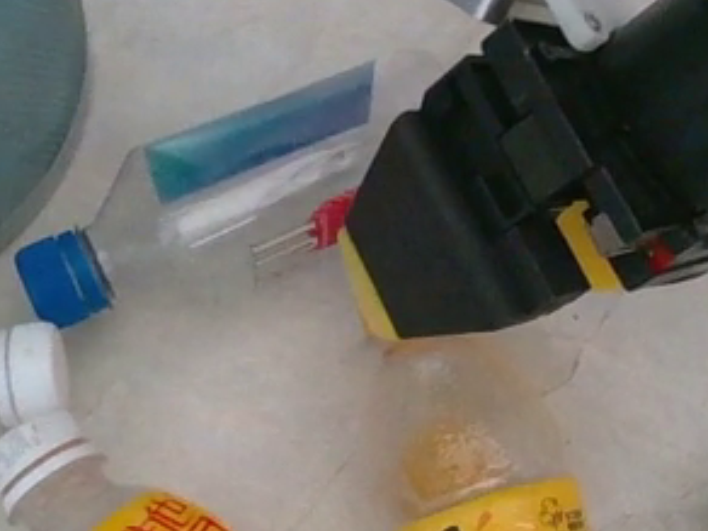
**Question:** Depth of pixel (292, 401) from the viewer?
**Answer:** 34 cm

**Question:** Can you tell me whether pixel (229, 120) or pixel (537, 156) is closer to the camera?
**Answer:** pixel (537, 156)

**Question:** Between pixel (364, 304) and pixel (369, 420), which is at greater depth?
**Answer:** pixel (369, 420)

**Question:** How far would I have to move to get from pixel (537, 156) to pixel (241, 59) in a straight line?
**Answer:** 21 cm

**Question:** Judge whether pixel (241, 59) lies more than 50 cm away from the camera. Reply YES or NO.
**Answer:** NO

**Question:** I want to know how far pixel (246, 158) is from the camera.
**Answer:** 34 cm

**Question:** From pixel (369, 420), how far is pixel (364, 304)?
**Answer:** 9 cm

